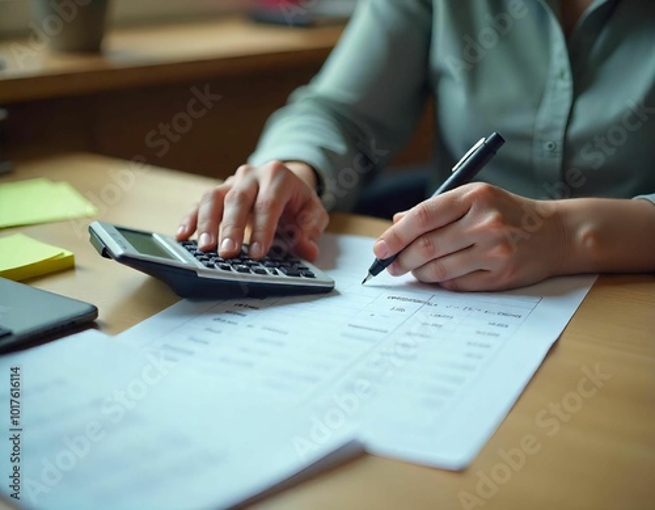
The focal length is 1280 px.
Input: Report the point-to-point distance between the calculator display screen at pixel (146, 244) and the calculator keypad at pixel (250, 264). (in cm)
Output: 6.7
